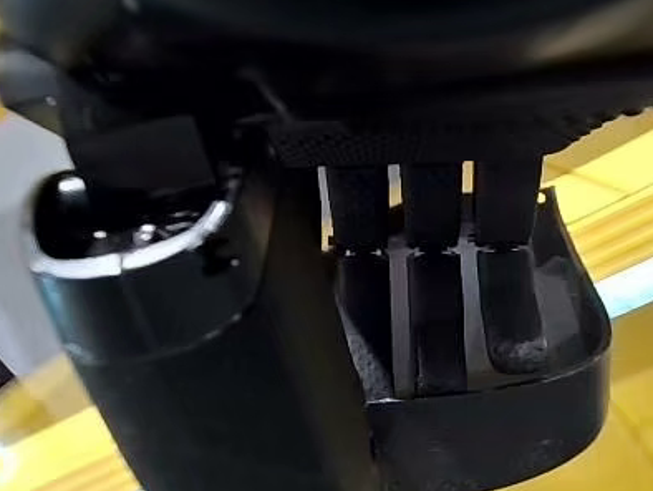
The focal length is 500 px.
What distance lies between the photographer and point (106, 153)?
0.07 meters

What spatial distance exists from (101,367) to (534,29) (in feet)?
0.21

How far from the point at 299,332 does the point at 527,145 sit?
4.3 cm

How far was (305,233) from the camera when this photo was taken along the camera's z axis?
0.07 meters

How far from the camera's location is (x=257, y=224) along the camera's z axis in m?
0.06

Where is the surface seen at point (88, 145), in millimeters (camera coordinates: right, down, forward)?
(-29, -12, 65)

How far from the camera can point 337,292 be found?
3.88 inches

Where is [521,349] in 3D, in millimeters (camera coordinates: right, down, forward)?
(38, 20, 94)

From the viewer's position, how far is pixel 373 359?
0.09 metres

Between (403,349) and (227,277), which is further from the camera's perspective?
(403,349)

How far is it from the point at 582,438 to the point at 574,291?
0.03m

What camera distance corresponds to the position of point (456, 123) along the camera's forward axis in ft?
0.21

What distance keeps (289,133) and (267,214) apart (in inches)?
0.42

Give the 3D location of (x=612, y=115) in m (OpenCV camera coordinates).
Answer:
(0.037, -0.017, 0.063)

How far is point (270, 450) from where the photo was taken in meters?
0.07

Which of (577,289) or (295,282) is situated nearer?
(295,282)

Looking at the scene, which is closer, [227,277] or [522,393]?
[227,277]

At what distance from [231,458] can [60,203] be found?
41mm

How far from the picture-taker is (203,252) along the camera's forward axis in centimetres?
6.1

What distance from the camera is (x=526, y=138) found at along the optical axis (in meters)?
0.07

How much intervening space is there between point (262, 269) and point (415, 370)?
1.68 inches
